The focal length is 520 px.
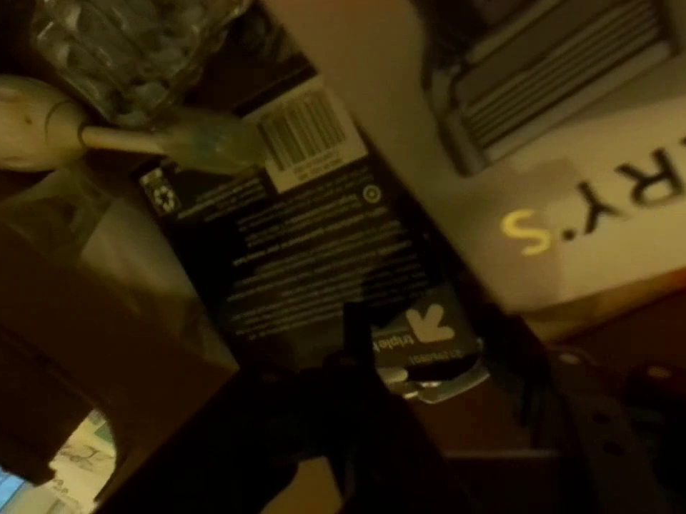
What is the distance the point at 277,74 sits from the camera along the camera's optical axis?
149 millimetres

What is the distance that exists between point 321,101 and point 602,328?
0.129 m

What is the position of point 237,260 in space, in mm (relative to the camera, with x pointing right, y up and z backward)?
(-35, -1, -175)

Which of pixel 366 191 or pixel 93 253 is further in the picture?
pixel 93 253

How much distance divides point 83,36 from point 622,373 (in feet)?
0.656

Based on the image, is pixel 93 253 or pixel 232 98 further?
pixel 93 253

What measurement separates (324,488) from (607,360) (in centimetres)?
12.4

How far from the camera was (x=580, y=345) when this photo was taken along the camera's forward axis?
196mm

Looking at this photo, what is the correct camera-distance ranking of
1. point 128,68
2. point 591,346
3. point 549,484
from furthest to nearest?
point 591,346 > point 128,68 > point 549,484

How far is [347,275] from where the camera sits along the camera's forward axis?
0.161 metres

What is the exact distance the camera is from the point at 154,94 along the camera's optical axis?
0.510 ft

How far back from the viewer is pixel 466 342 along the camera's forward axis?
0.528ft

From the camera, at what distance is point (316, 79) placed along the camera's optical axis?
14.3 centimetres

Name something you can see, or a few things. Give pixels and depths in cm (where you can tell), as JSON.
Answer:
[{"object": "pale wooden-ended stick", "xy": [13, 125], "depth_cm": 17.5}, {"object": "black printed package", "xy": [297, 265], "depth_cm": 17.0}, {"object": "white carton", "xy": [577, 265]}]

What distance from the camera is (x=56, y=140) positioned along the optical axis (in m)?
0.179

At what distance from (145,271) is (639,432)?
0.174 m

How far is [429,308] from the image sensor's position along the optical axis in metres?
0.159

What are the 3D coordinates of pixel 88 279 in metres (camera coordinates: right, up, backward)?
(-0.099, -0.009, -0.202)
